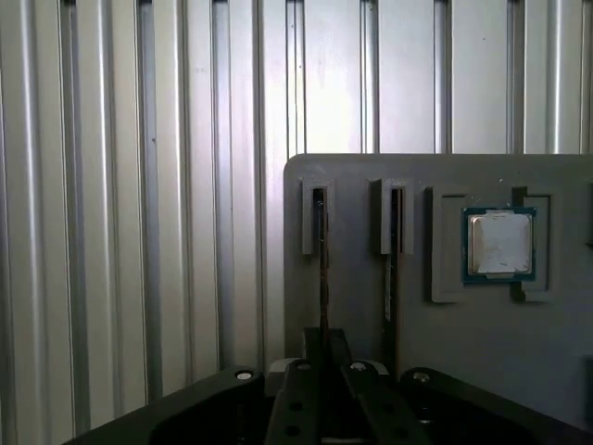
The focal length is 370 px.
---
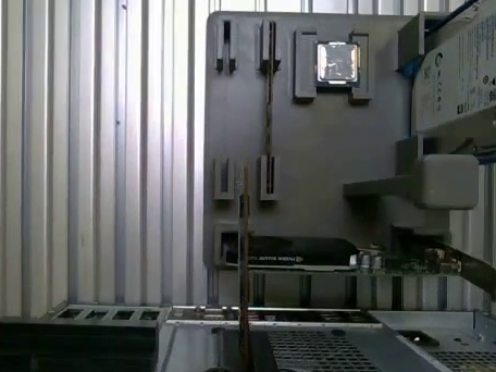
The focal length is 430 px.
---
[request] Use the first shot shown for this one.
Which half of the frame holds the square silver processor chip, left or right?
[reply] right
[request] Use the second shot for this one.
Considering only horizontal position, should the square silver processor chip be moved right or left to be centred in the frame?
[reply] left
